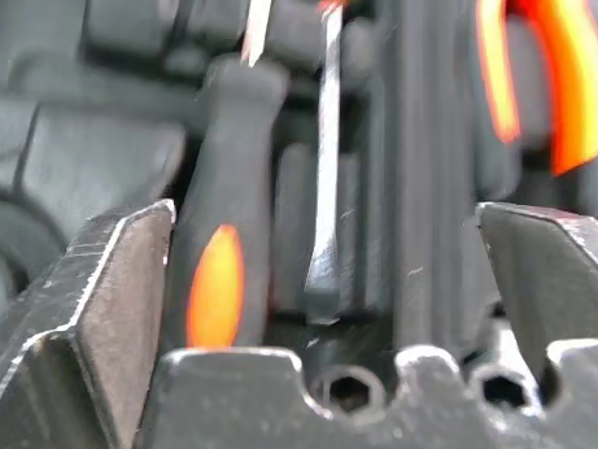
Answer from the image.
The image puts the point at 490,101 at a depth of 0.156 metres.
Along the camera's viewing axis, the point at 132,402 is 0.073 metres out.
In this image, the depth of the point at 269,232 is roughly 0.129 metres.
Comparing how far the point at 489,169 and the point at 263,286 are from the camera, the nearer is the point at 263,286.
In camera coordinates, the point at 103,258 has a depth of 0.071 metres.
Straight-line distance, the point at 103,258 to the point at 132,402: 0.021 metres.
